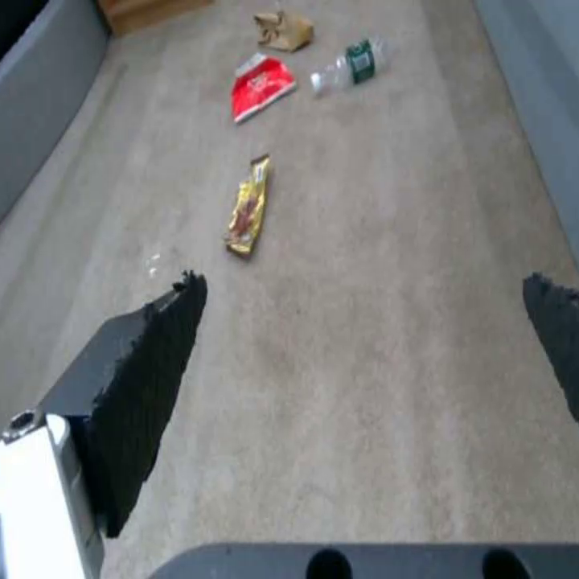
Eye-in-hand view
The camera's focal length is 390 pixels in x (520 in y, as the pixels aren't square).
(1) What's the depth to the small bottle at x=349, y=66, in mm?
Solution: 893 mm
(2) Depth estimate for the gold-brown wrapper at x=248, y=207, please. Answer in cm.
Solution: 77 cm
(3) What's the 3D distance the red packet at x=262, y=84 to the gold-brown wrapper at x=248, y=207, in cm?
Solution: 31 cm
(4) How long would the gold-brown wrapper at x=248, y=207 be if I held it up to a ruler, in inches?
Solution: 8 in
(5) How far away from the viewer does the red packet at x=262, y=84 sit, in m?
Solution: 0.95 m
